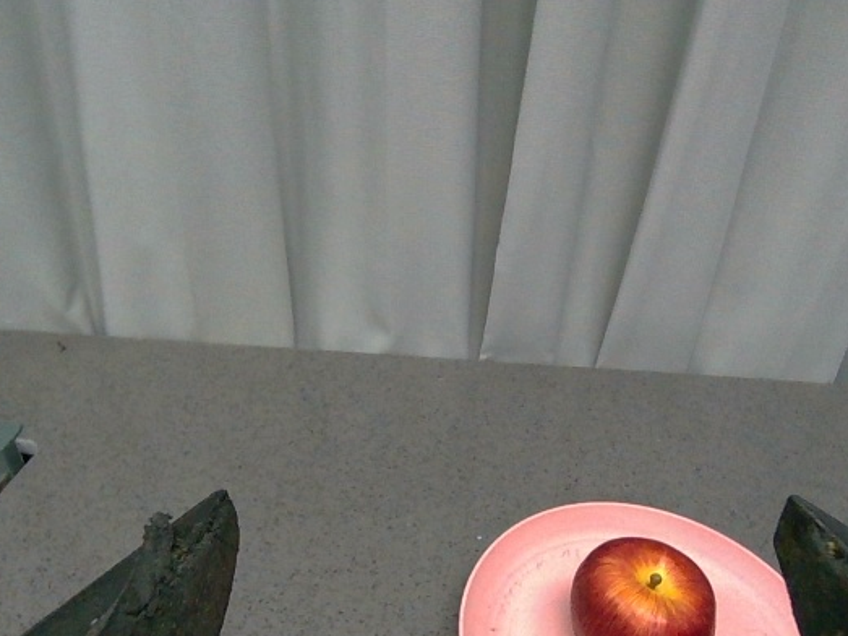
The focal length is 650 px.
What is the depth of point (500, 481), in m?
0.537
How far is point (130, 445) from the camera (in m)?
0.548
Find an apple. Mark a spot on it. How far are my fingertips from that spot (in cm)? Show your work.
Where the fingertips would meet: pixel (507, 515), depth ≈ 10.2 cm
Apple: pixel (642, 597), depth ≈ 34.7 cm
Ahead = object depth − fingertip depth = 34.7 − 10.2 = 24.5 cm
Right of the fingertips ≈ 9.8 cm
Down from the fingertips ≈ 8.9 cm
Total distance = √(ahead² + right² + down²) = √(24.5² + 9.8² + 8.9²) = 27.8 cm
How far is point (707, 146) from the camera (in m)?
0.562
